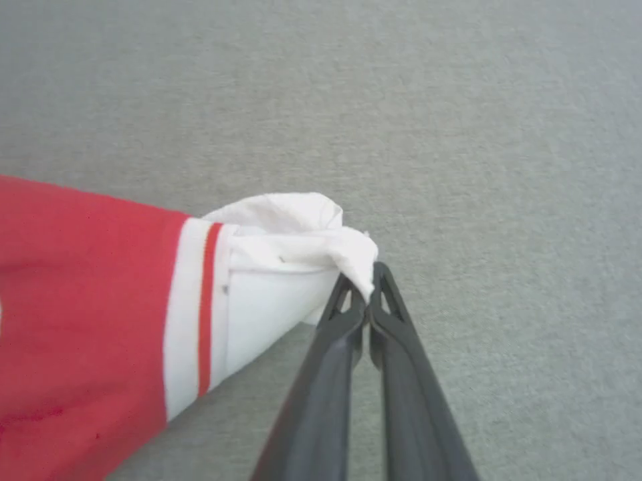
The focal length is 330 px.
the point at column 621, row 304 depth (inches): 6
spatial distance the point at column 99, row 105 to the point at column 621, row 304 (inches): 12
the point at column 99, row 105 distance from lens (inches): 8
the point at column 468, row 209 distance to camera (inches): 7
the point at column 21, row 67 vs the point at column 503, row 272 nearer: point at column 503, row 272
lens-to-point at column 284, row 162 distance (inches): 7
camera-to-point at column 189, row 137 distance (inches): 7
